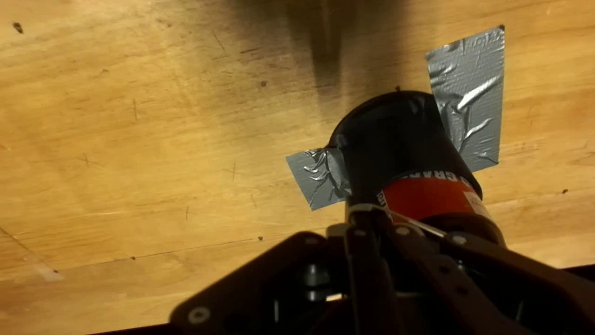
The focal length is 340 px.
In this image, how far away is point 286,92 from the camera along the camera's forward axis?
0.756 feet

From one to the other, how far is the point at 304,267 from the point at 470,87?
19.7 cm

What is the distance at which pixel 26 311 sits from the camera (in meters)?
0.42

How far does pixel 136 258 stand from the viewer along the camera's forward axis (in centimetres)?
35.9

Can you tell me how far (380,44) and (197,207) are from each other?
8.07 inches

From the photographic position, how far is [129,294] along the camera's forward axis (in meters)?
0.41

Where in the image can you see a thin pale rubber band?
(424, 227)

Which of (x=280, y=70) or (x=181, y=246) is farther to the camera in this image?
(x=181, y=246)

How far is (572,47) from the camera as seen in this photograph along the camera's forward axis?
220 mm

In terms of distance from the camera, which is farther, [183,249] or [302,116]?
[183,249]

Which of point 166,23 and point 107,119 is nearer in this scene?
point 166,23

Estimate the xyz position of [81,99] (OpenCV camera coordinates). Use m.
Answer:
(-0.143, -0.046, 0.225)

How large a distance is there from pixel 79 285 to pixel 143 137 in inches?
9.86

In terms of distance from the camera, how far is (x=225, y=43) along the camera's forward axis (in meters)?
0.20

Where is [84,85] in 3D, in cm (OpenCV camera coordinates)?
(-13.7, -5.4, 21.9)

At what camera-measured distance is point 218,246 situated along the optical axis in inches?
13.80

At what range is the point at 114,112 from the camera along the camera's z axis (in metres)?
0.23
